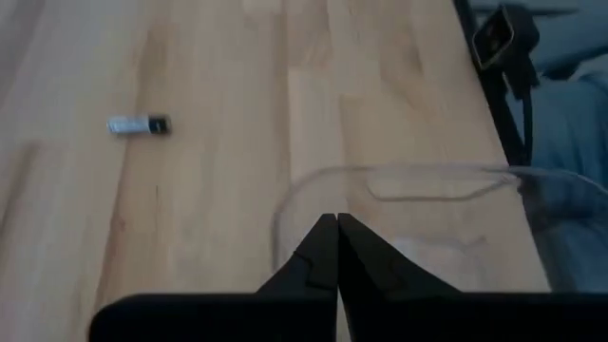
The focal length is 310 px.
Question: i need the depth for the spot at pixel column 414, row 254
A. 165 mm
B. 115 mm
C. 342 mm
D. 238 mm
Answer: D.

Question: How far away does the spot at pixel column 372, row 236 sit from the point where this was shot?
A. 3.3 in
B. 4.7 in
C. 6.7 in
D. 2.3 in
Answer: A.

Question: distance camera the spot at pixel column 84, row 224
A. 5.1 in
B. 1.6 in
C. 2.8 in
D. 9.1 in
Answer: D.

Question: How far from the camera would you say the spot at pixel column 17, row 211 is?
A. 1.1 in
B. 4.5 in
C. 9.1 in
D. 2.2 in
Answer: C.

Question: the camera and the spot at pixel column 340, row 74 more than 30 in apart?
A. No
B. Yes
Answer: A.

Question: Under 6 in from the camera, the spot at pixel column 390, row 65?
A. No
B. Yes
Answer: A.

